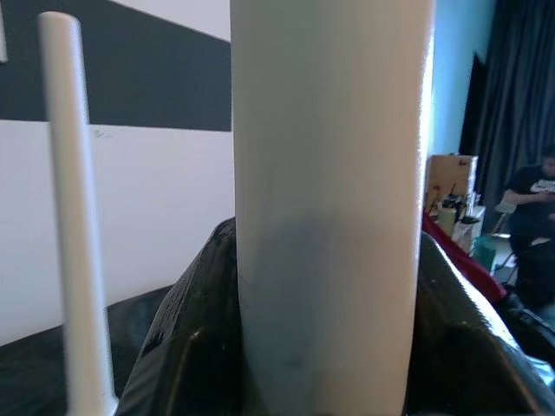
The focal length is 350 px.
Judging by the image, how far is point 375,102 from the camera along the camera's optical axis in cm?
5.5

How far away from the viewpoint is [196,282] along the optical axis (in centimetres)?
6.4

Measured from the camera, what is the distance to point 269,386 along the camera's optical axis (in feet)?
0.20

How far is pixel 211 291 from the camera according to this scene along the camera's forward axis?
0.06 meters

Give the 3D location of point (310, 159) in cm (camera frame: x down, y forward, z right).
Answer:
(-0.7, 5.5, 0.5)

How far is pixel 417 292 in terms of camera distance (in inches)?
2.50

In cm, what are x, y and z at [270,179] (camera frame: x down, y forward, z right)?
(-0.4, 5.7, -0.2)

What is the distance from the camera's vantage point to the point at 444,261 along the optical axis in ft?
0.22

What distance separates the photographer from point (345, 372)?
5.7cm

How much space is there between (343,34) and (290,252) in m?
0.04

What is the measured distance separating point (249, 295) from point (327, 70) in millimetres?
39

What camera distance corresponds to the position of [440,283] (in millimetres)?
63

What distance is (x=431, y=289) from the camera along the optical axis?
2.45 inches

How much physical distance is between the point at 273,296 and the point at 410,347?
26 millimetres

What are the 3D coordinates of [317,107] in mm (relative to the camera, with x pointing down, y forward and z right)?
(-16, 55, 6)

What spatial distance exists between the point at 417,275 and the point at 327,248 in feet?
0.07
